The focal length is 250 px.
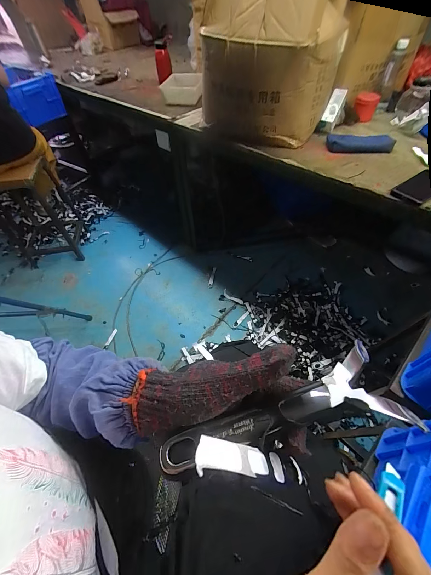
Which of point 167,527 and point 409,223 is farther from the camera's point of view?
point 409,223

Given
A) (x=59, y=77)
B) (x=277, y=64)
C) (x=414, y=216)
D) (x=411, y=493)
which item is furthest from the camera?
(x=59, y=77)

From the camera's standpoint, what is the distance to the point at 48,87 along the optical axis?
1.578 m

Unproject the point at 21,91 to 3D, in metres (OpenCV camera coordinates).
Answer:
(-1.212, -1.221, 1.534)

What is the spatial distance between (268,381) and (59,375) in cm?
23.4

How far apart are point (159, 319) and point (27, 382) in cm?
100.3

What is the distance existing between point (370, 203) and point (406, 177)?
2.117 feet

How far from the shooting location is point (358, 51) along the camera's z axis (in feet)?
2.715

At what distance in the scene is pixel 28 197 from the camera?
175.1 cm

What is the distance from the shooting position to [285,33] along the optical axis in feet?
2.129

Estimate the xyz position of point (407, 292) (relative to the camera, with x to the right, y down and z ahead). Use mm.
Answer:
(1036, 26, 1331)

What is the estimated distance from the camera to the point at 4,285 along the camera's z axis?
1.515 m

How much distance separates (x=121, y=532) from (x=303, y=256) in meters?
1.516

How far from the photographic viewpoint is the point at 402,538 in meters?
0.134

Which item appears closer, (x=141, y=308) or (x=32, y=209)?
(x=141, y=308)

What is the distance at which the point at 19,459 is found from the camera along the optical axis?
196 mm

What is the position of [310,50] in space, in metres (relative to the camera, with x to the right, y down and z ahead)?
(0.243, -0.607, 0.631)

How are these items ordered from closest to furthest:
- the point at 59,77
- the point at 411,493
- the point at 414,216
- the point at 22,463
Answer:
the point at 22,463 → the point at 411,493 → the point at 414,216 → the point at 59,77

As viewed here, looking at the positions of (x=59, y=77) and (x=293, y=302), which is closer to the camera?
(x=293, y=302)

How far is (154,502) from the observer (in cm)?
31.0

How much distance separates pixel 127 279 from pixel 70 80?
137.4 cm

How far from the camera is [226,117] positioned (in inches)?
30.62

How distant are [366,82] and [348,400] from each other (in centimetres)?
124.9
